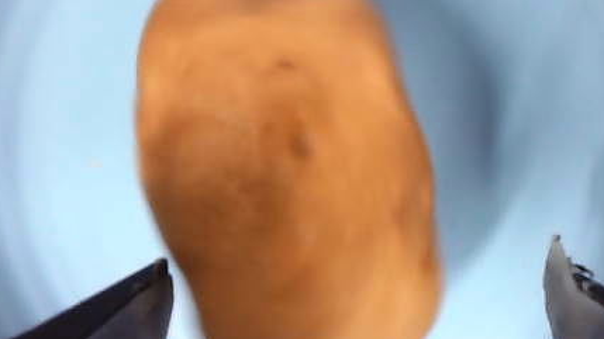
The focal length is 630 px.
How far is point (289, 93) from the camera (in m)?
0.11
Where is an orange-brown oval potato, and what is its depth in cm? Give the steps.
Position in the image: (286, 170)
Edge pixels: (159, 227), (421, 136)
Size in the image = √((421 − 159)² + (227 − 136)²) = 277 px
Physical size ≈ 5.2 cm
Distance = focal length × physical size ÷ size in the image = 630 × 5.2 ÷ 277 = 11.8 cm
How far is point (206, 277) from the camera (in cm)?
11.5
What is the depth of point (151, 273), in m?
0.12
